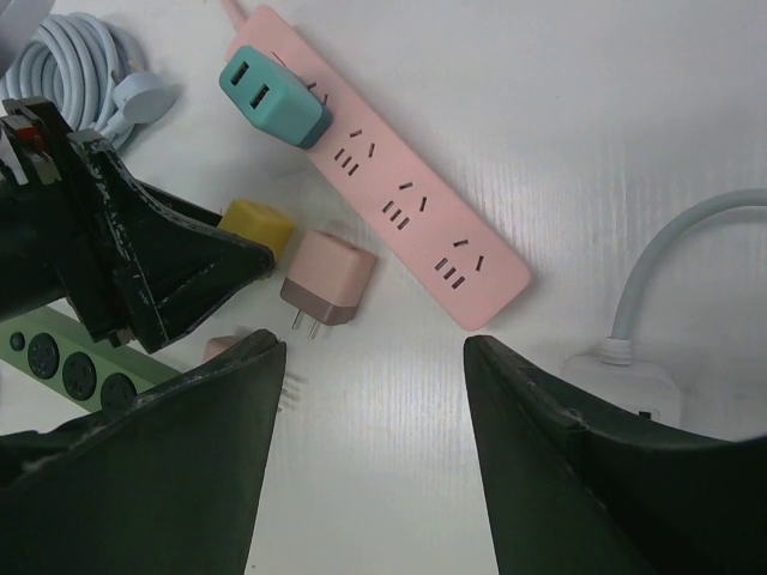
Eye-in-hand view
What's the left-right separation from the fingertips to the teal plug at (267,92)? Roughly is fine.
2 in to the left.
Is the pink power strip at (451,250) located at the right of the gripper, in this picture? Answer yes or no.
Yes.
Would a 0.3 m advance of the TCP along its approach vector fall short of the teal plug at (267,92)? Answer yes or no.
No.
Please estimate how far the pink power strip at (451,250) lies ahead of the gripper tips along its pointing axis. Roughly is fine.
Approx. 3 in.
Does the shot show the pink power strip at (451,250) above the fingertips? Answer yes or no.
Yes.
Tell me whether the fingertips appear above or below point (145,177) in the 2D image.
Below.
